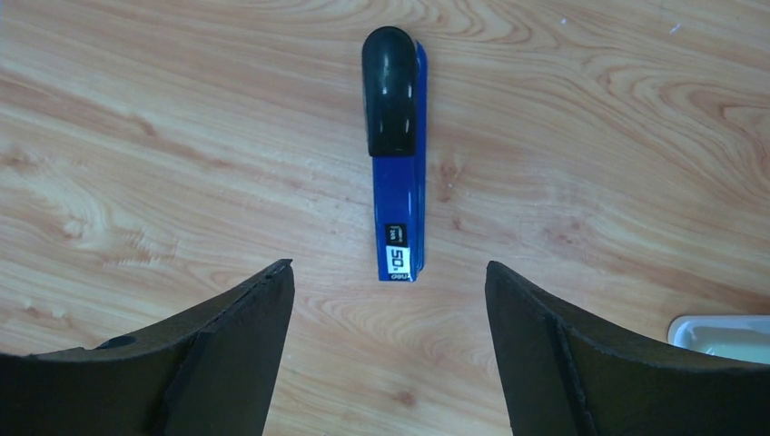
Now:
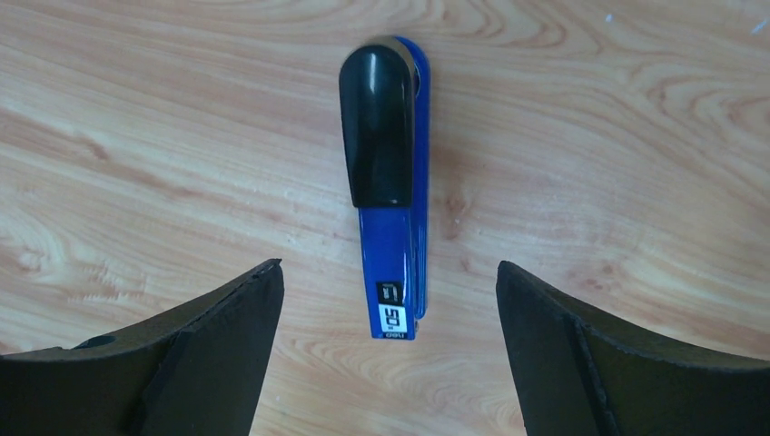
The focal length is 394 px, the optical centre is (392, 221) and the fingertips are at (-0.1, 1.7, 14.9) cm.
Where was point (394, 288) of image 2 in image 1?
[400, 229]
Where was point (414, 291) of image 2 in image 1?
[415, 236]
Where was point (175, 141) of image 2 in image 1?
[215, 119]
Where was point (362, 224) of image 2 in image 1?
[375, 173]
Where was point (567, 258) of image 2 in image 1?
[541, 216]
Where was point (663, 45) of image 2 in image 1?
[606, 42]
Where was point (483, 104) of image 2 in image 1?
[470, 87]
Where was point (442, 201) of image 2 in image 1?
[437, 168]
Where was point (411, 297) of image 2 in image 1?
[413, 242]
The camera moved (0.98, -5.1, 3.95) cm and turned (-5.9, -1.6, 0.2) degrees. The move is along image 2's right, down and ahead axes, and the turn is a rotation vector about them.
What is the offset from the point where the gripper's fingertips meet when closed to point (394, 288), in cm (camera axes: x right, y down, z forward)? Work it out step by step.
Match in image 1: (400, 229)
Lens distortion: small
With the camera's turn undone = (400, 229) rotated by (5.9, 1.6, -0.2) degrees = (411, 188)
Disparity in y = 188 - 288 = -100 px
Pixels from centre = 188 - 221 = -33 px
Depth = (focal length * move down - pixels from centre * move ahead) / disparity = (394 * (-5.1) - (-33) * 3.95) / (-100) = (-2009.4 - (-130.35)) / (-100) = -1879.05 / (-100) = 18.8 cm
Right of the camera = (x - centre x) * depth / focal length = (394 - 392) * 18.8 / 394 = 0.1 cm
Down from the camera = (y - centre y) * depth / focal length = (288 - 221) * 18.8 / 394 = 3.2 cm
From the fingertips = (right, down, depth) - fingertips = (0.1, 3.2, 18.8) - (-0.1, 1.7, 14.9) = (0.2, 1.5, 3.9) cm
Between the fingers? no
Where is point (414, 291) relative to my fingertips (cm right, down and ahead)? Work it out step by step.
Match in image 1: (415, 236)
Lens distortion: small
With the camera's turn undone = (415, 236) rotated by (5.9, 1.6, -0.2) degrees = (426, 195)
Disparity in y = 195 - 291 = -96 px
Pixels from centre = 195 - 221 = -26 px
Depth = (focal length * move down - pixels from centre * move ahead) / disparity = (394 * (-5.1) - (-26) * 3.95) / (-96) = (-2009.4 - (-102.7)) / (-96) = -1906.7 / (-96) = 19.9 cm
Right of the camera = (x - centre x) * depth / focal length = (414 - 392) * 19.9 / 394 = 1.1 cm
Down from the camera = (y - centre y) * depth / focal length = (291 - 221) * 19.9 / 394 = 3.5 cm
From the fingertips = (right, down, depth) - fingertips = (1.1, 3.5, 19.9) - (-0.1, 1.7, 14.9) = (1.2, 1.8, 5.0) cm
Between the fingers? no
